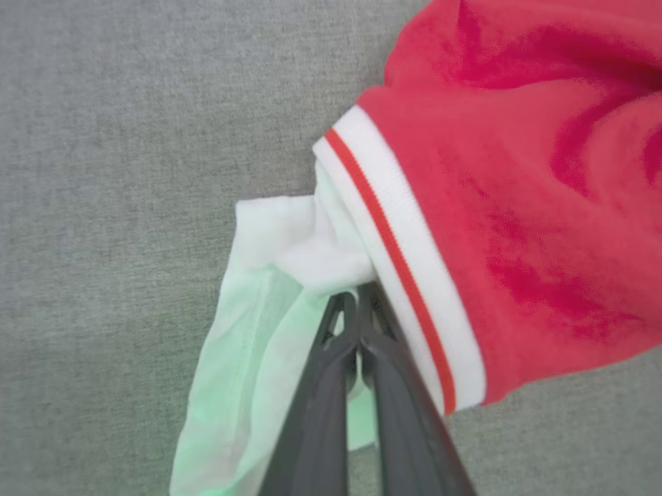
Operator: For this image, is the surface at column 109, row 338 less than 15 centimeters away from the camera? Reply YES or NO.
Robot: YES
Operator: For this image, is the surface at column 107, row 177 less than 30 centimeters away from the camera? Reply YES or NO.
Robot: YES
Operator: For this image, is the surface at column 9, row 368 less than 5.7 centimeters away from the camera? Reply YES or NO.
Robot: NO
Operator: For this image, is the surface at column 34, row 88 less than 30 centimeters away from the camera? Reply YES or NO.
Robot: YES
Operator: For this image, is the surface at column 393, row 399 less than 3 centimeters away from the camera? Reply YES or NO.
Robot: NO
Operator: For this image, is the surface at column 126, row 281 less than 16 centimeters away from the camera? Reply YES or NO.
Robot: YES
